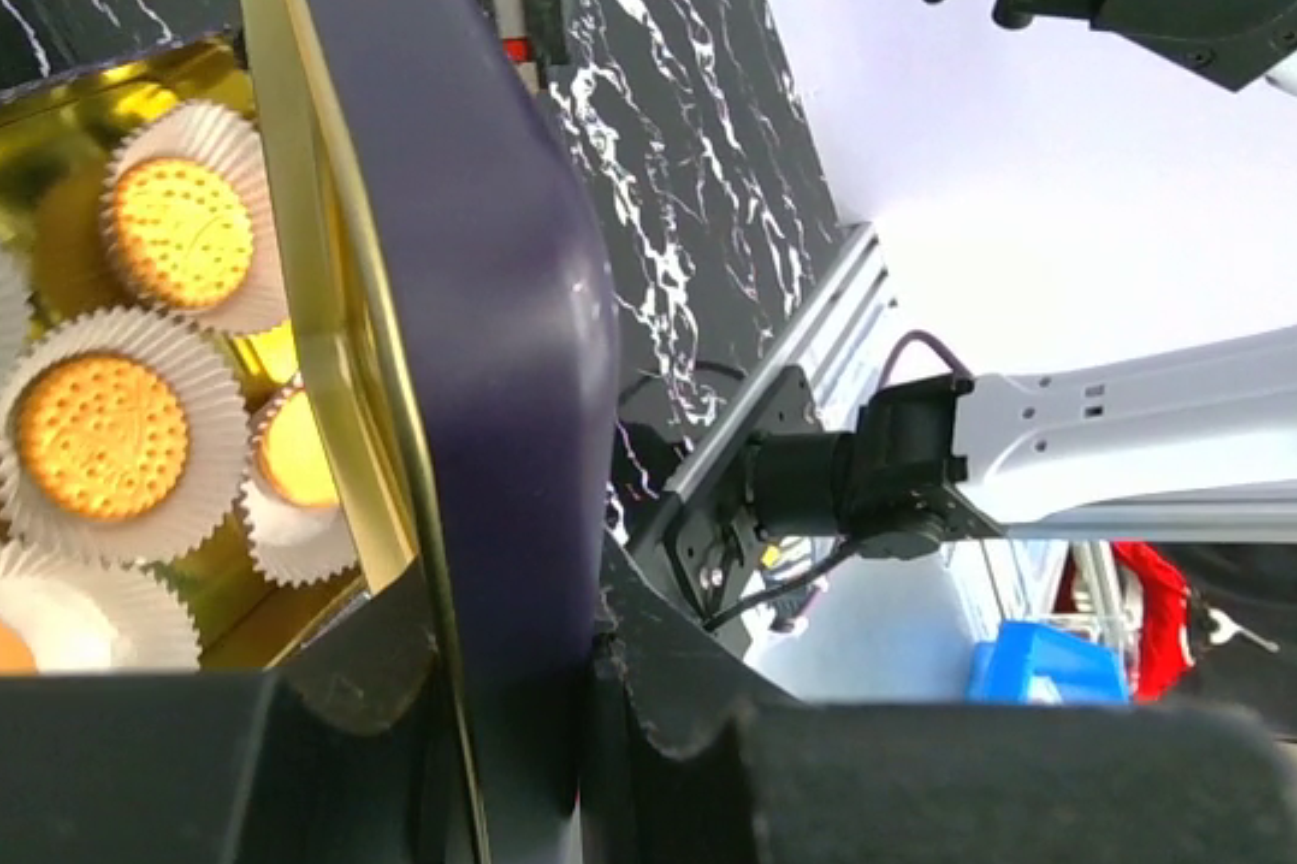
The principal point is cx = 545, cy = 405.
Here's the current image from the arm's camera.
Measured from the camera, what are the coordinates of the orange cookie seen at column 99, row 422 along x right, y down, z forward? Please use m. [-0.129, 0.005, 0.270]
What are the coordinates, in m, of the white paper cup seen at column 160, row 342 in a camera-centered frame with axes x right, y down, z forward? [-0.117, -0.019, 0.285]
